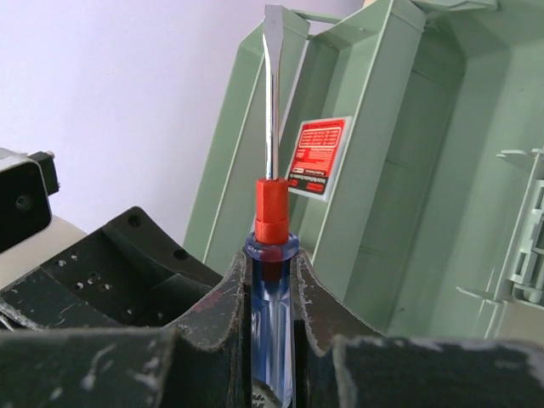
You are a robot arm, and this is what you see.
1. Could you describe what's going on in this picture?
A black robotic gripper is holding a tool upright by its handle in the middle of the view. Behind it is an open plastic case or bin with several compartments, set against a plain pale background. More black hardware shows at the left edge.
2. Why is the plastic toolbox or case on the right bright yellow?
It's actually pale green.
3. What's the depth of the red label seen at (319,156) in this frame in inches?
14.6 inches.
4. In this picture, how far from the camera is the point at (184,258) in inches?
7.9 inches.
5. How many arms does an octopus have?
An octopus has eight arms.
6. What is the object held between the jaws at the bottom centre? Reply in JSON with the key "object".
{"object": "flathead screwdriver"}
